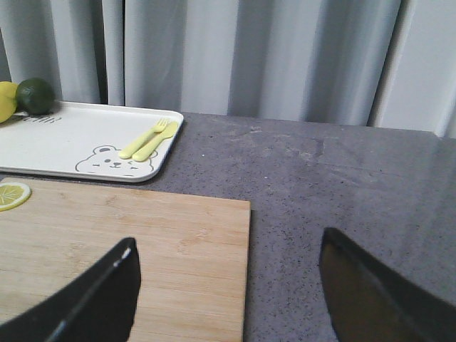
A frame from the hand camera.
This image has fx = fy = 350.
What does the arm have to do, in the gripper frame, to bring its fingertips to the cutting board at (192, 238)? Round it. 4 cm left / 14 cm down / 23 cm forward
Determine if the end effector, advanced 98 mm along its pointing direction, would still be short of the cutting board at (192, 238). Yes
